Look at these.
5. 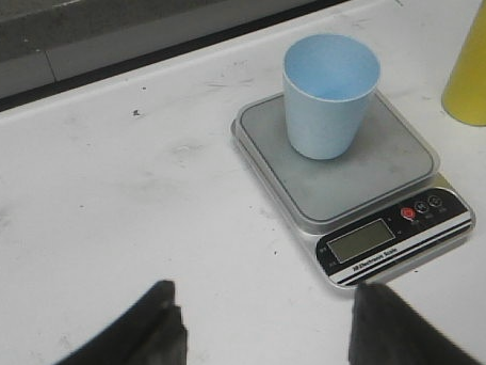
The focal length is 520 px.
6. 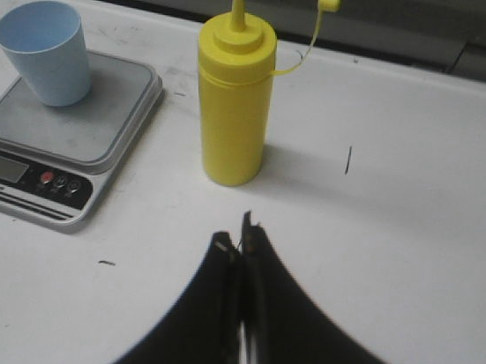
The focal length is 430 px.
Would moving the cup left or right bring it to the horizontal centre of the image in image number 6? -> right
